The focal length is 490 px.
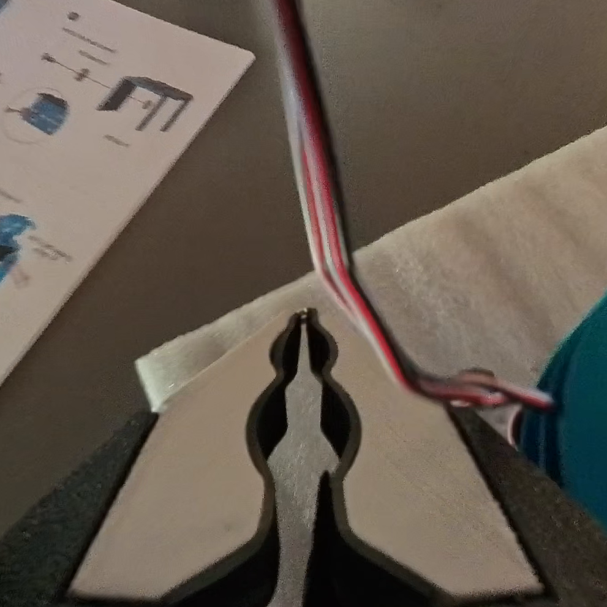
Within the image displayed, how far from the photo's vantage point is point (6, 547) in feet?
0.217

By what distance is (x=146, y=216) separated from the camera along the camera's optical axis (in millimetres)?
220

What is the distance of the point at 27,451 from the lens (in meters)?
0.179

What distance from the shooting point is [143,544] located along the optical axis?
2.61 inches

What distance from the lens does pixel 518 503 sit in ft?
0.236

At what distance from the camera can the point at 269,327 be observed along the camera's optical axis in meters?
0.122

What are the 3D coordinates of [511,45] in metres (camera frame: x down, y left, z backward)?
(-0.111, -0.092, -0.233)

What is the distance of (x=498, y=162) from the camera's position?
207 millimetres

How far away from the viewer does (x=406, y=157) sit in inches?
8.44

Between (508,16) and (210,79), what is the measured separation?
5.49 inches

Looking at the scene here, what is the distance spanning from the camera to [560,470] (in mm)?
90

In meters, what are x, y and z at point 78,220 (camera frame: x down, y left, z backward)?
(-0.034, 0.098, -0.223)

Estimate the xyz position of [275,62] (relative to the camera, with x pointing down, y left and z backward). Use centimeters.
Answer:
(-11.0, 1.3, -24.9)
